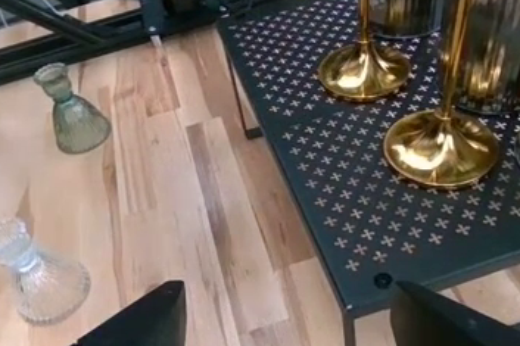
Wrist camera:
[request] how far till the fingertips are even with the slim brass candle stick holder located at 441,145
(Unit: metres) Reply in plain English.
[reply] Counting only the direction the gripper points, the slim brass candle stick holder located at 441,145 is ahead of the jaw tips by 0.182 metres.
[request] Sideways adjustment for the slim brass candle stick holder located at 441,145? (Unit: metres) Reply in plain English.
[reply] The lateral shift required before the jaws line up with the slim brass candle stick holder located at 441,145 is 0.100 metres to the right.
